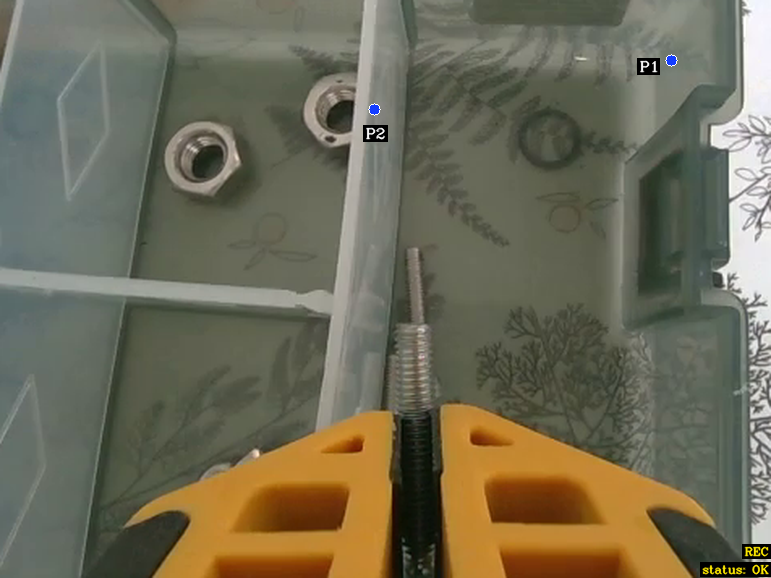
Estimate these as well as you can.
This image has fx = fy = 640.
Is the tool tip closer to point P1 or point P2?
The closer one is point P2.
